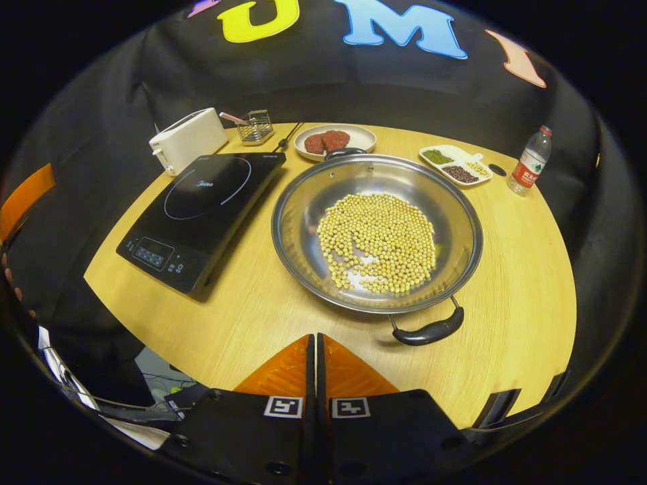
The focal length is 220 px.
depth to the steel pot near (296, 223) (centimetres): 29.0
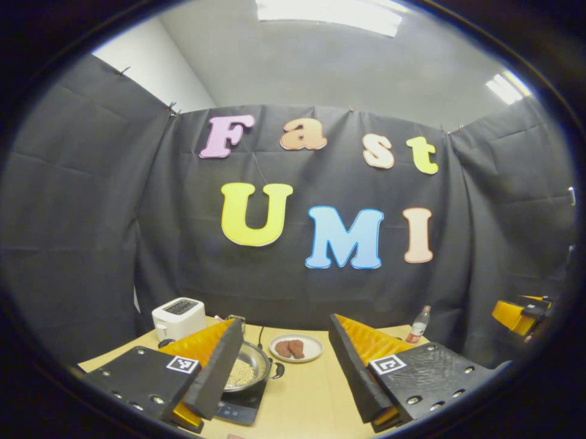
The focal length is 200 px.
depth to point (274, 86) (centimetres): 186.9
